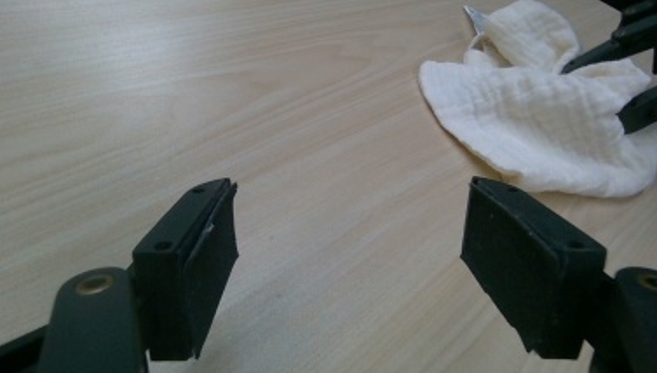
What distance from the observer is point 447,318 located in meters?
0.159

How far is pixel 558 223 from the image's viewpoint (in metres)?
0.079

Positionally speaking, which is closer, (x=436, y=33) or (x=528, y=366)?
(x=528, y=366)

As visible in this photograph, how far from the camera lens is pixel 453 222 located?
19.1cm

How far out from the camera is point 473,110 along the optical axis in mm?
246

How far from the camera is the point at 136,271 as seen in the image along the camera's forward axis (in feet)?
0.213

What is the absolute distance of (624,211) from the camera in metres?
0.232

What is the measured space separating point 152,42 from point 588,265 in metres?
0.229

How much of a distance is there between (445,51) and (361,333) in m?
0.237

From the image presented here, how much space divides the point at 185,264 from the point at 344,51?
0.224 metres

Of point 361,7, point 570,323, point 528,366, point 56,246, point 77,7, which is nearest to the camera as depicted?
point 570,323

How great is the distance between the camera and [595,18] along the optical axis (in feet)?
1.477

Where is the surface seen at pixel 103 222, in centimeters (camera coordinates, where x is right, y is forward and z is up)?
(-8.7, 14.3, -1.4)

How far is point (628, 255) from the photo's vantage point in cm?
21.0

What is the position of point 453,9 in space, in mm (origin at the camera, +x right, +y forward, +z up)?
(118, 356, 166)

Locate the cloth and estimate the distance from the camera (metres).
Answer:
[539,117], 0.242 metres

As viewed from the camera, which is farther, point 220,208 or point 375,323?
point 375,323

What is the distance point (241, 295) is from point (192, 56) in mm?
145
